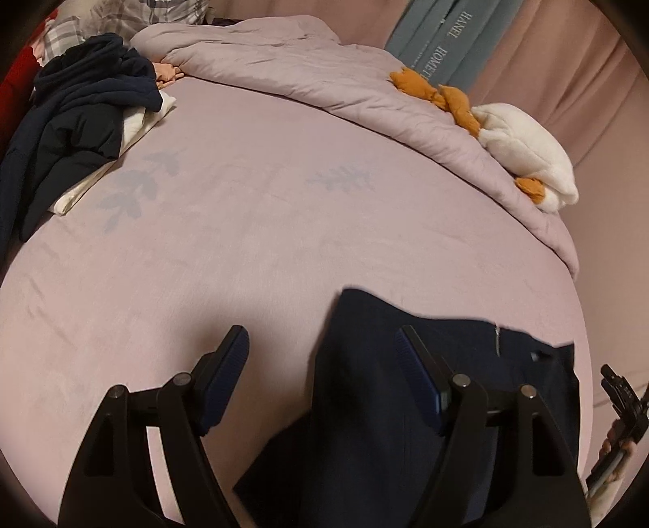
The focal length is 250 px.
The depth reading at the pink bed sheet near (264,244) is 25.9 cm.
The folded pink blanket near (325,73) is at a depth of 45.5 cm.
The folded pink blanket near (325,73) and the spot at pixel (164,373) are 62.8 cm apart.
